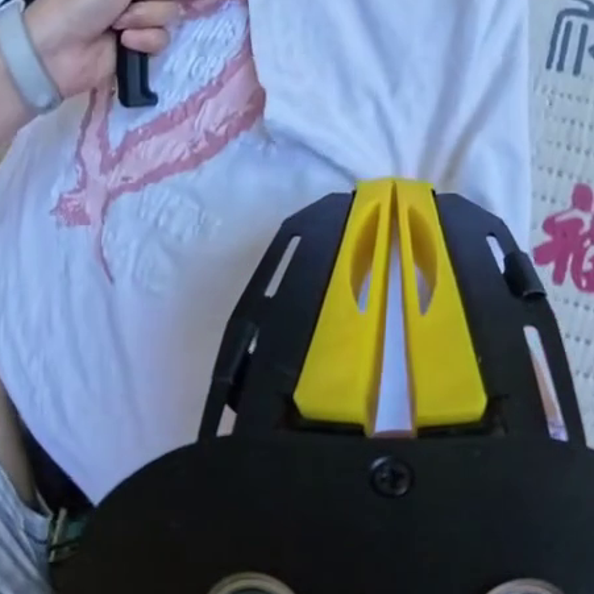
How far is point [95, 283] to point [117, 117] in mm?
Around 120mm.
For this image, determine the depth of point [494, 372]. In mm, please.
Around 63mm.
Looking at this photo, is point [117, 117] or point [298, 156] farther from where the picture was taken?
Point [117, 117].
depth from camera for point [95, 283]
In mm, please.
Around 238mm.
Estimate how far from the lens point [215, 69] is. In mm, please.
Around 203mm.
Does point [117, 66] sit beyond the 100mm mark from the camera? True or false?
True.
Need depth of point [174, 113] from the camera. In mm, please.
Around 215mm.
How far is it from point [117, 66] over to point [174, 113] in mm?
Around 51mm.
